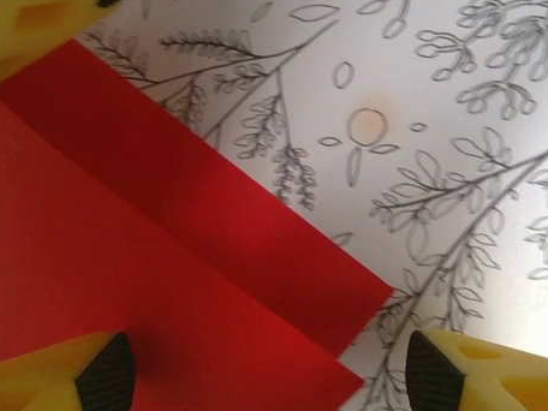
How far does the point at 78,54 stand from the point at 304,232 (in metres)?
0.078

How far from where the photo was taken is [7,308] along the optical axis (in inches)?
4.76

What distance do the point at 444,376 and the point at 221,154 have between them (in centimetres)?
7.1

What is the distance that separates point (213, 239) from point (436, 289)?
55mm

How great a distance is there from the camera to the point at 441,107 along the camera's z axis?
0.357 feet

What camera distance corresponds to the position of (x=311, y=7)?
11.3cm

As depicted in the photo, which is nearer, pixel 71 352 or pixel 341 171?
pixel 71 352

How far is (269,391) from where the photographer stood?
104mm

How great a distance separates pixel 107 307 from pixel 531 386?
87mm

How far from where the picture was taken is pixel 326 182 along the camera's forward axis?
0.379 feet

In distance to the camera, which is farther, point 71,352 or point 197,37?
point 197,37

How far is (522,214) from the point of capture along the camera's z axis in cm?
10.7

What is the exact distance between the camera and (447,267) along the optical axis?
111 millimetres

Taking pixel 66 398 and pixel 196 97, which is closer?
pixel 66 398

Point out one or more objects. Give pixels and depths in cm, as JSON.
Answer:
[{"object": "sheet", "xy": [112, 252], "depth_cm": 10.8}]

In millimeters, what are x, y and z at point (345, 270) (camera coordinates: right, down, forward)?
(17, 16, 115)

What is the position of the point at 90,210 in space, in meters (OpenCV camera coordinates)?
(-0.043, 0.001, 0.108)

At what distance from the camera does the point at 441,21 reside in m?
0.107
